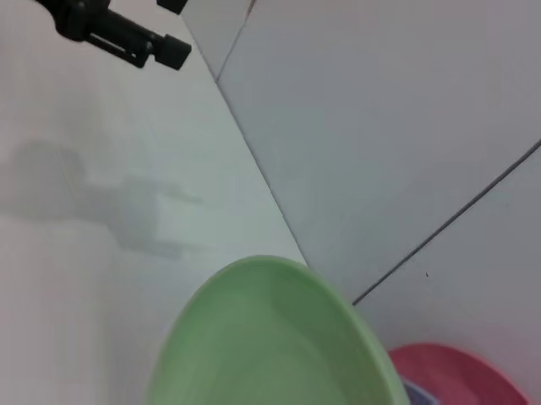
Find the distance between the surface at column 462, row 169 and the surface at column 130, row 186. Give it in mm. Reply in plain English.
The direct distance between the surface at column 462, row 169 and the surface at column 130, row 186 works out to 340 millimeters.
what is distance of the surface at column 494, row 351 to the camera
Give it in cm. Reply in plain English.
Seen from the camera, the surface at column 494, row 351 lies at a depth of 43 centimeters.
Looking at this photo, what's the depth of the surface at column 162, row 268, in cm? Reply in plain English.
The surface at column 162, row 268 sits 51 centimeters from the camera.
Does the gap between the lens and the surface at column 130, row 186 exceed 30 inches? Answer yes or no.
no
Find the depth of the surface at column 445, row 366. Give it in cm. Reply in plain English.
The surface at column 445, row 366 is at a depth of 44 centimeters.
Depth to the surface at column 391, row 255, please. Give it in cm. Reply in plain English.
Measured from the camera, the surface at column 391, row 255 is 51 centimeters away.
